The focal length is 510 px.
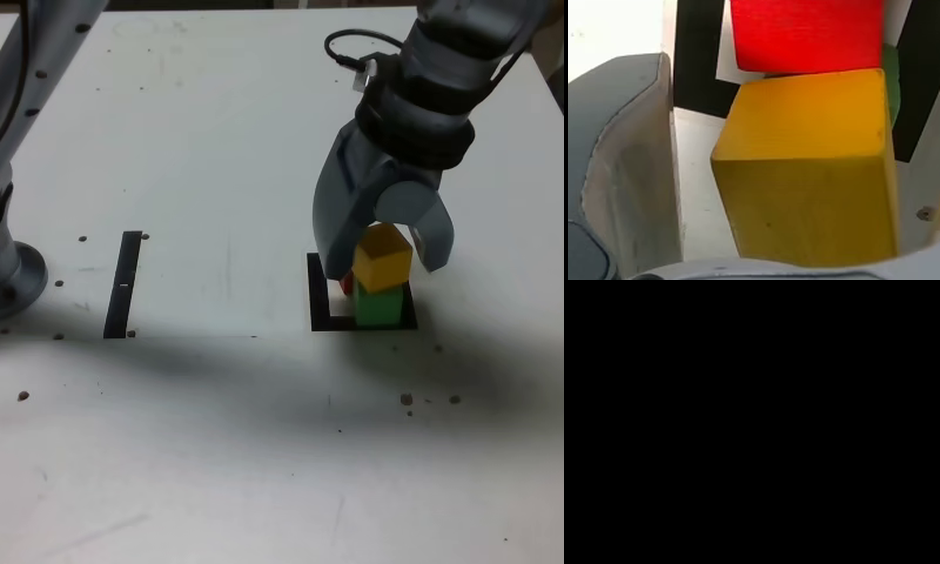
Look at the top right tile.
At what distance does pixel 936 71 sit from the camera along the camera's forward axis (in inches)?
7.29

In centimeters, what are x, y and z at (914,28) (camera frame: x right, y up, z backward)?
(5.3, 3.7, -17.8)

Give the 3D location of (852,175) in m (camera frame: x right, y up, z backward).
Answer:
(0.021, -0.007, -0.117)

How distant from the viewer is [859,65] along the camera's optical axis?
144 millimetres

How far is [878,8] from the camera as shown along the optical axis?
0.439 feet

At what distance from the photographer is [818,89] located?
13.9 centimetres

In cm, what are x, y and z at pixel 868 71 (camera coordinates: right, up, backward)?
(3.0, 1.9, -14.3)

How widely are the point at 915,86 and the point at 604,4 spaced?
0.396ft

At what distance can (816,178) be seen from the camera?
0.119m

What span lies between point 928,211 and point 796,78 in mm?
105

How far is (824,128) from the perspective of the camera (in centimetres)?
12.4

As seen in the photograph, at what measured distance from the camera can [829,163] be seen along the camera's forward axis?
11.6cm

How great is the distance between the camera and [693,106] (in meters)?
0.214

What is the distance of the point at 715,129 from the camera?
0.220 meters
